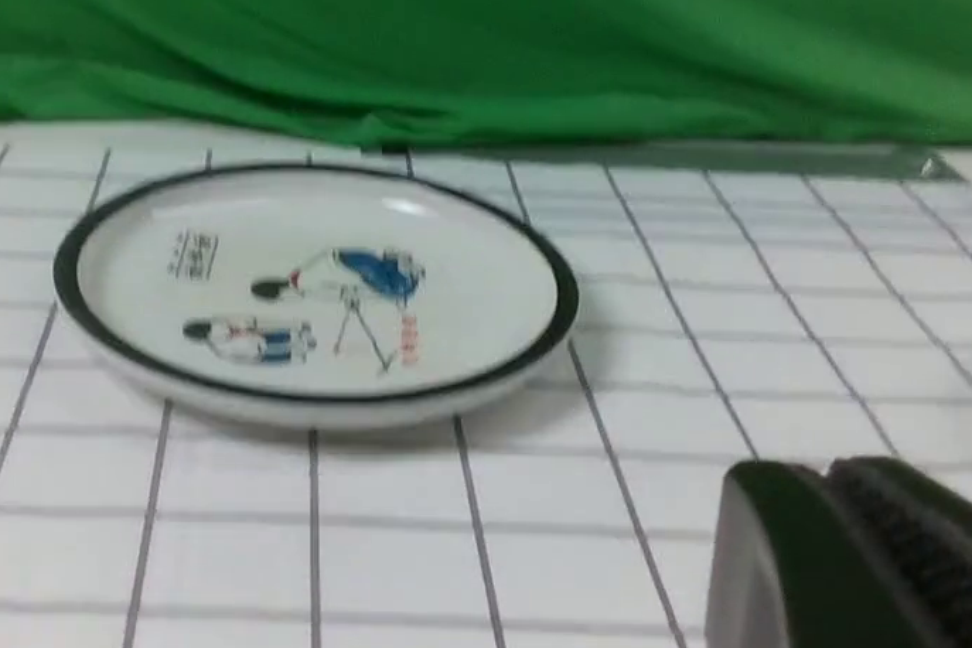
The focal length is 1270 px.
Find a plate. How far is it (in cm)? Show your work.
Pixel: (328, 297)
Endpoints: (56, 283), (576, 311)
Size in pixels = sqrt((576 - 56)**2 + (311 - 283)**2) = 521 px
Physical size ~ 18.2 cm
Depth = focal length * physical size / size in pixels = 1270 * 18.2 / 521 = 44.4 cm
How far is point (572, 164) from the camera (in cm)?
62.4
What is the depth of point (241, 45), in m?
0.643
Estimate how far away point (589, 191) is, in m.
0.598
